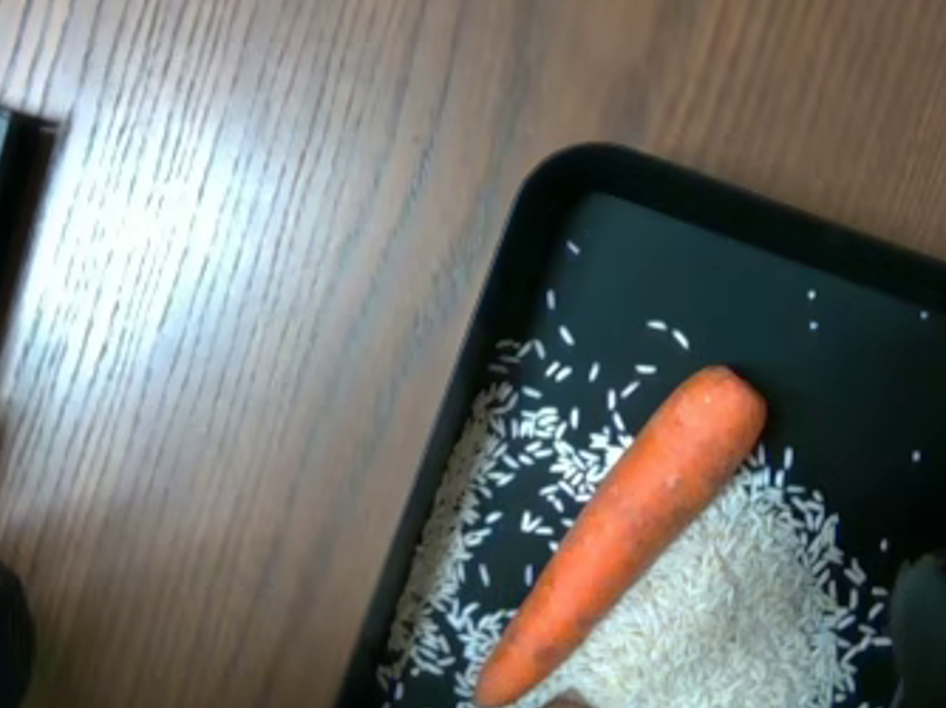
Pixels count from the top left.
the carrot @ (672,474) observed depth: 28.0 cm.
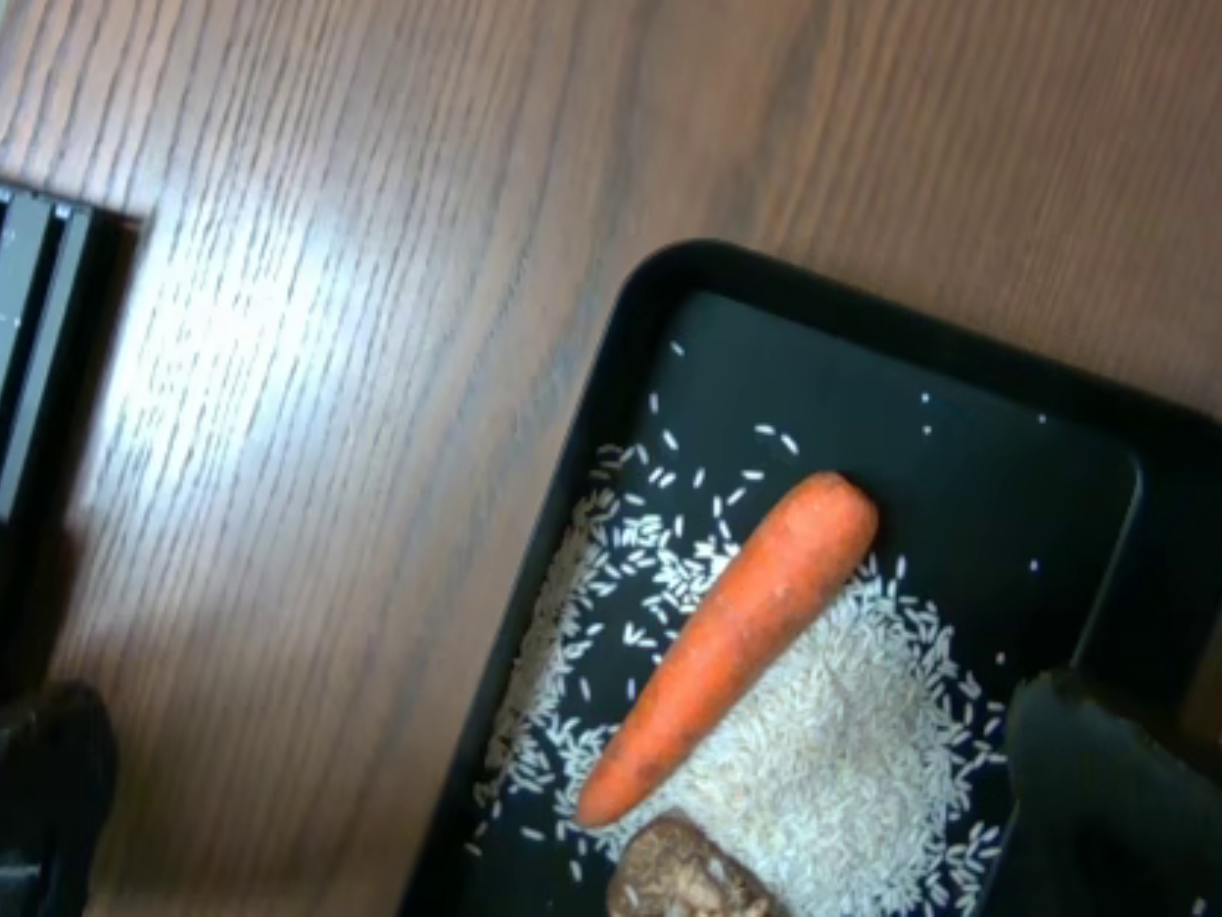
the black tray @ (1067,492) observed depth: 29.8 cm.
